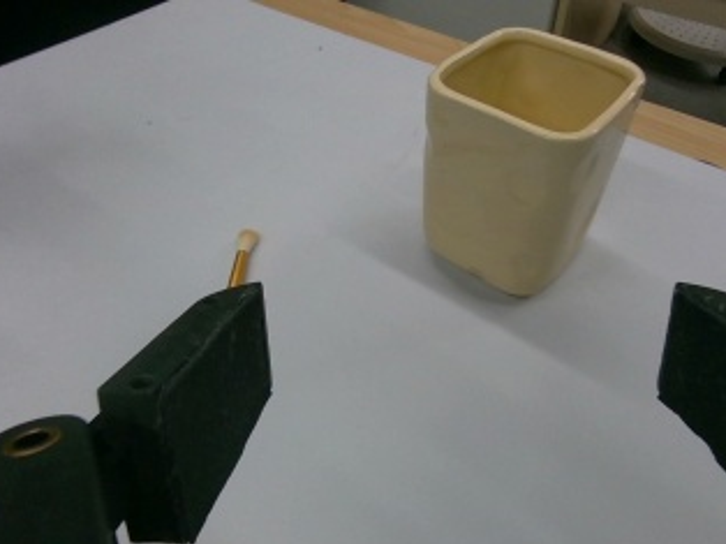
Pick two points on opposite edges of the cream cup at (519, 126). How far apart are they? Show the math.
Physical size ≈ 12.8 cm
Opposite edges: (463, 269), (556, 34)
Size in the image = √((556 − 463)² + (269 − 34)²) = 253 px
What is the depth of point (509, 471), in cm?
21.7
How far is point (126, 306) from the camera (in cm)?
27.2
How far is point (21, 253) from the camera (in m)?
0.30
